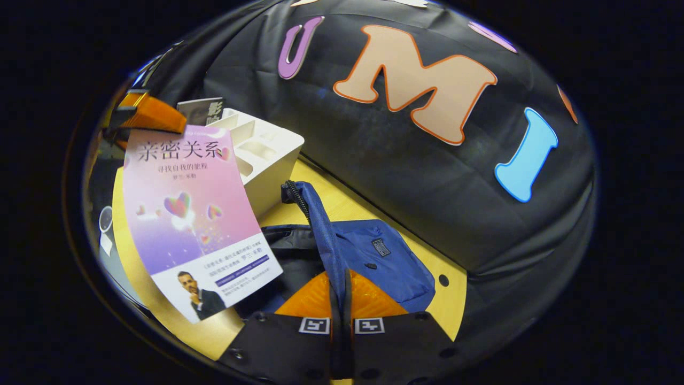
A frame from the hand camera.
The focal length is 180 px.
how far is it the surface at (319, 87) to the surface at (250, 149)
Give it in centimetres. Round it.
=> 31 centimetres
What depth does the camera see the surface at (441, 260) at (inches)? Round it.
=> 20 inches
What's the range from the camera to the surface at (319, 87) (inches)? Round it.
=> 16 inches
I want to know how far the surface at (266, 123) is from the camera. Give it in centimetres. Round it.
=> 39 centimetres
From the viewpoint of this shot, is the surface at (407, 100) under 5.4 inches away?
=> No
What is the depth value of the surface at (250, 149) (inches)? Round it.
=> 13 inches
